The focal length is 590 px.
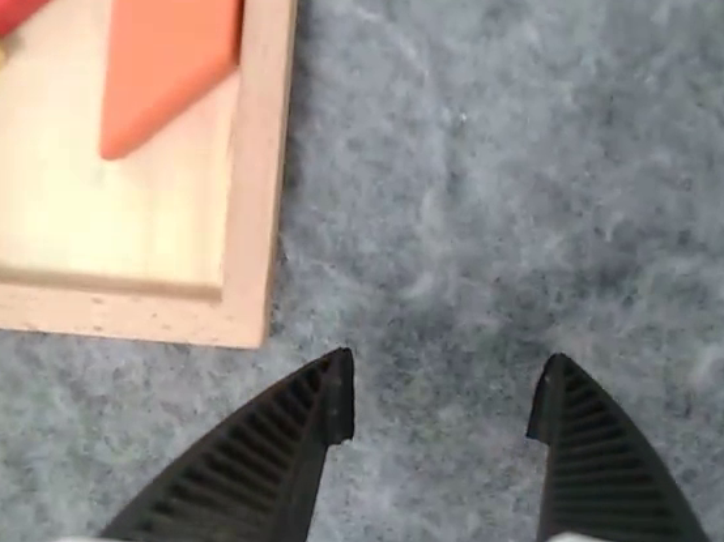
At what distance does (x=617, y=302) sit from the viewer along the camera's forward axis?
146 mm

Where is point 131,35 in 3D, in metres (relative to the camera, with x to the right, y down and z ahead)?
(-0.050, -0.051, 0.131)

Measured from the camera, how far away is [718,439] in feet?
0.492

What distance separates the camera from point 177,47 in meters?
0.131

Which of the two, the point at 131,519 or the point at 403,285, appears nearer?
the point at 131,519

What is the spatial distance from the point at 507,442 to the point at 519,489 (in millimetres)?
12

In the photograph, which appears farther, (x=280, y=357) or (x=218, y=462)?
(x=280, y=357)

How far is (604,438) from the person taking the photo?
0.327 ft

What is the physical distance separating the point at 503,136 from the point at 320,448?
0.084m

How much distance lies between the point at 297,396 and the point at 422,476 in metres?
0.052

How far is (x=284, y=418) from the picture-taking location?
0.349 ft

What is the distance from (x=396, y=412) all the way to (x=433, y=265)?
0.123 ft

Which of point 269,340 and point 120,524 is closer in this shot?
point 120,524

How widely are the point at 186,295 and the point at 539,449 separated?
0.307ft

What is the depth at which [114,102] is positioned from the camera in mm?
132

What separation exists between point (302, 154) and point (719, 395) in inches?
4.74

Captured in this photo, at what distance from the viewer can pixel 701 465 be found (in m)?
0.150

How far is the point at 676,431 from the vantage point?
0.490ft

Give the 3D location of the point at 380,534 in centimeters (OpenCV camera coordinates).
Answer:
(0.5, 6.6, 14.9)

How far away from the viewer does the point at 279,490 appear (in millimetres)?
91

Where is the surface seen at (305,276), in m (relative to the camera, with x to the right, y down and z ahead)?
(-0.014, 0.001, 0.144)
